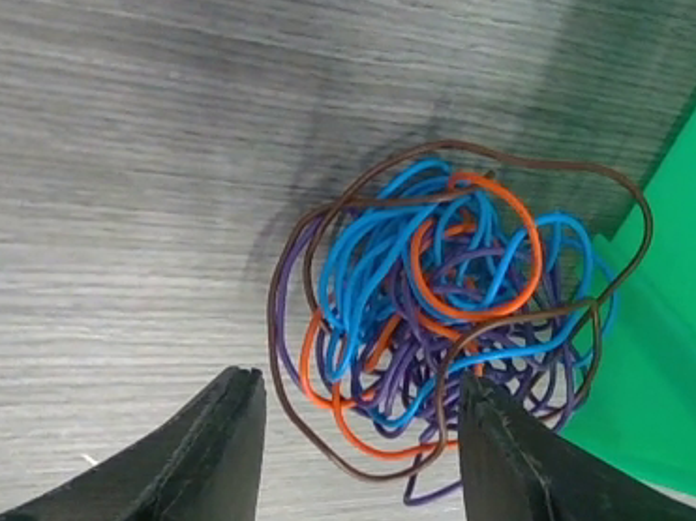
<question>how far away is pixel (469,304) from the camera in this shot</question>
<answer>Approximately 17 centimeters.</answer>
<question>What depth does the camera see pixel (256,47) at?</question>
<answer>Approximately 15 centimeters.</answer>
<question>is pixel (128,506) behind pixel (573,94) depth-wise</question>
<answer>No.</answer>
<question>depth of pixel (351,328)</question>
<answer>Approximately 17 centimeters.</answer>
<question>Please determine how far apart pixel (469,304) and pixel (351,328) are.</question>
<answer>Approximately 3 centimeters.</answer>
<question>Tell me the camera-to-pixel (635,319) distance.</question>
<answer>Approximately 19 centimeters.</answer>
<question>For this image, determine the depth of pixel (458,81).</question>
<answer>Approximately 17 centimeters.</answer>
